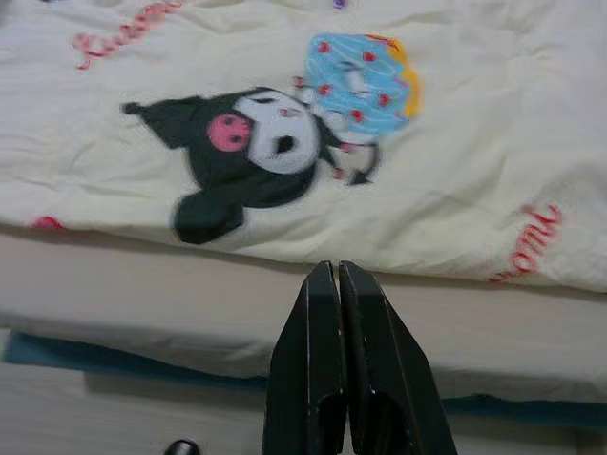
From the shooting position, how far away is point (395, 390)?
0.220 feet

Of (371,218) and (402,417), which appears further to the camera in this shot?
(371,218)

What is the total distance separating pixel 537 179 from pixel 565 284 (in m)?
0.094

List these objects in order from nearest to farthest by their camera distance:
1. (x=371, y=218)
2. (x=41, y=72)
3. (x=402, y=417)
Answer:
(x=402, y=417)
(x=371, y=218)
(x=41, y=72)

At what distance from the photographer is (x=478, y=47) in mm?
413

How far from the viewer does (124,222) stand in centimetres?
34.7

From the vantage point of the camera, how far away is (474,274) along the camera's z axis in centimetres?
34.6

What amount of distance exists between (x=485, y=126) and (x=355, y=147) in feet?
0.404

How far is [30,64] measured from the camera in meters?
0.411

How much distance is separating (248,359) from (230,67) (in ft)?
0.952

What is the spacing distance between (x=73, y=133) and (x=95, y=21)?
15.2cm

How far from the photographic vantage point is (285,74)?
1.275 feet

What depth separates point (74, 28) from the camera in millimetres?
433

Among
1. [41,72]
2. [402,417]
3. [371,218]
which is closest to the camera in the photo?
[402,417]

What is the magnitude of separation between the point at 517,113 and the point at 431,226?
14.1 centimetres

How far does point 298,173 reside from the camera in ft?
1.162

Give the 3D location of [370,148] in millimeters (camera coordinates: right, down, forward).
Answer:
(61, -72, 361)

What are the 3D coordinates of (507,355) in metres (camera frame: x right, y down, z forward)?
(0.176, 0.111, 0.344)

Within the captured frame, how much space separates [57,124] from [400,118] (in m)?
0.325

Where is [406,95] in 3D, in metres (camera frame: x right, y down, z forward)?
(0.100, -0.128, 0.384)

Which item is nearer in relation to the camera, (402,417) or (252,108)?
(402,417)

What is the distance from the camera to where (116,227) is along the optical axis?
35.3 cm
